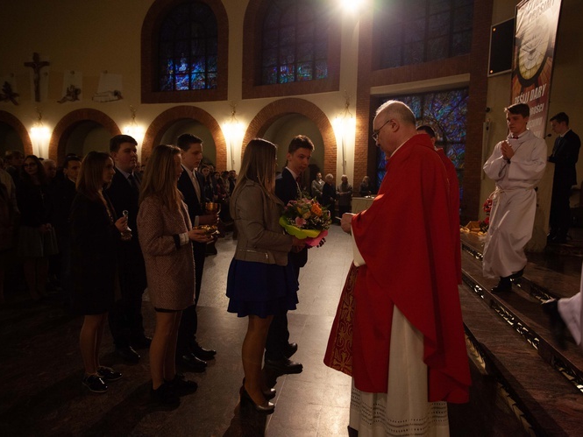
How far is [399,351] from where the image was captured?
1837 millimetres

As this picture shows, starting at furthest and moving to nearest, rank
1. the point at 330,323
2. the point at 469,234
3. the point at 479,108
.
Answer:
the point at 479,108, the point at 469,234, the point at 330,323

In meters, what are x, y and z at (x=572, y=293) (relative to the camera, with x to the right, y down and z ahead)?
(2.68, 0.72, 3.71)

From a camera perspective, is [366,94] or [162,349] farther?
[366,94]

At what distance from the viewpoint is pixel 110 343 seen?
3560 millimetres

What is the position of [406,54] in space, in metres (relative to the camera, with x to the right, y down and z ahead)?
(3.71, -5.29, 12.52)

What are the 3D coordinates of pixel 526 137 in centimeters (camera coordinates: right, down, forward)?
(254, -88, 419)

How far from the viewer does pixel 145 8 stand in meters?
15.4

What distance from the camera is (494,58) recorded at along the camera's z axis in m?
9.96

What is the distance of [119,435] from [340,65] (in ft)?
41.9

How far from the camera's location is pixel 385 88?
40.3 ft

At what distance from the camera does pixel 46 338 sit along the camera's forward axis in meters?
3.63

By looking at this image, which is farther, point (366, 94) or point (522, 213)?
point (366, 94)

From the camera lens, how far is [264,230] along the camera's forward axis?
7.87 feet

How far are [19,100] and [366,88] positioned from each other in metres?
15.3

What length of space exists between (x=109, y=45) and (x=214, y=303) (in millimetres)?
15420

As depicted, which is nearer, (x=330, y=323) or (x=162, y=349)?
(x=162, y=349)

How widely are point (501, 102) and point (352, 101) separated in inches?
176

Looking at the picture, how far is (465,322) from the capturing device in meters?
3.67

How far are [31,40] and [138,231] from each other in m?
19.4

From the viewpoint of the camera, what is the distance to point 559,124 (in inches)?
245

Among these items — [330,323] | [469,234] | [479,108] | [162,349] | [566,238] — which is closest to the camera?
[162,349]

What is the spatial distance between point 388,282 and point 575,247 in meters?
5.66
